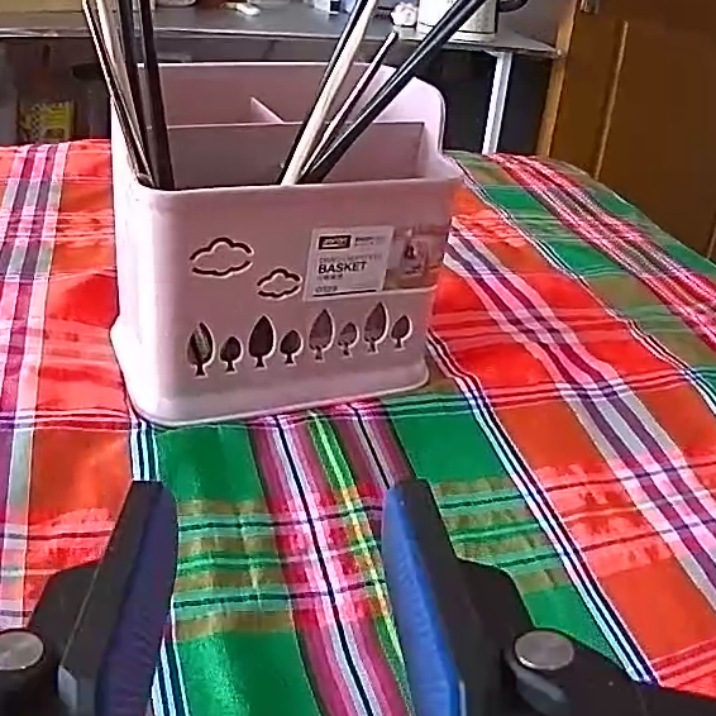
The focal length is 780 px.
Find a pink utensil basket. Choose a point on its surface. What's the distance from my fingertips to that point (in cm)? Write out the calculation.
Where the fingertips would meet: pixel (285, 503), depth ≈ 13.1 cm
Pink utensil basket: pixel (263, 297), depth ≈ 33.2 cm
Ahead = object depth - fingertip depth = 33.2 - 13.1 = 20.1 cm
Right of the fingertips ≈ -1.0 cm
Down from the fingertips ≈ -3.6 cm
Straight-line distance = √(ahead² + right² + down²) = √(20.1² + (-1.0)² + (-3.6)²) = 20.4 cm
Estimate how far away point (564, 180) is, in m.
0.696
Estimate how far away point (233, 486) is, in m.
0.307
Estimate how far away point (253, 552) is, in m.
0.278
